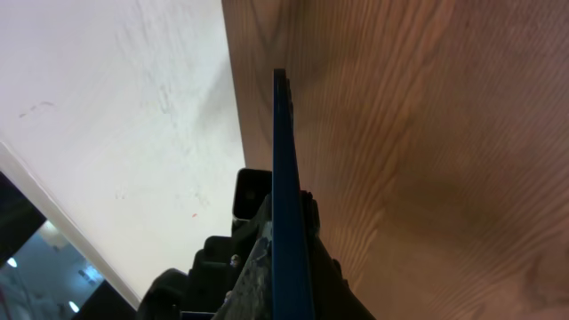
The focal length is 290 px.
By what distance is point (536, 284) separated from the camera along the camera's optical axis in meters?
0.362

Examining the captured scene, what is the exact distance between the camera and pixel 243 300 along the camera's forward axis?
0.062 metres

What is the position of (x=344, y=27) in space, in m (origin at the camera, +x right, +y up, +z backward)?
(0.078, 0.163, -0.355)

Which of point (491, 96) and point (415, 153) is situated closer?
point (491, 96)

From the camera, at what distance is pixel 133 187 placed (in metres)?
0.518

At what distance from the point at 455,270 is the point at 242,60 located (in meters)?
0.497

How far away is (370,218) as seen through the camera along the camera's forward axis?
1.687 feet

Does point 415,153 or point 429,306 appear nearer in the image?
point 415,153

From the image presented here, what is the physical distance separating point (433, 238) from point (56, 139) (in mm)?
561

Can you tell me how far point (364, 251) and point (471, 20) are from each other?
44.4 cm

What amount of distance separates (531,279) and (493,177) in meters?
0.156

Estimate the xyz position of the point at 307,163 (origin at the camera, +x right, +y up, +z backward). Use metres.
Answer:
(0.049, -0.008, -0.556)

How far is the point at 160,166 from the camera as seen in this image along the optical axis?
541 mm

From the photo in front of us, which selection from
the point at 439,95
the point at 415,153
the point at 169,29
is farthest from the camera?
the point at 169,29

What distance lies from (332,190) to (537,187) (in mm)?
301

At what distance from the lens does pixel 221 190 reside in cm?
71.2

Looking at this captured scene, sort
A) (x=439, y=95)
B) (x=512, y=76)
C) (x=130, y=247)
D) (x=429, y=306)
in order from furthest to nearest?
(x=130, y=247)
(x=429, y=306)
(x=439, y=95)
(x=512, y=76)

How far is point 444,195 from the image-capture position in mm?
384

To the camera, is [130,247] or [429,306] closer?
[429,306]

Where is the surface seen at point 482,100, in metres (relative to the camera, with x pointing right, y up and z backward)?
(0.207, 0.060, -0.295)

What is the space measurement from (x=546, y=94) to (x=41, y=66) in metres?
0.535

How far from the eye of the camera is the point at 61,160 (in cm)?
40.6

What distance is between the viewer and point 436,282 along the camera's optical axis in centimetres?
48.5
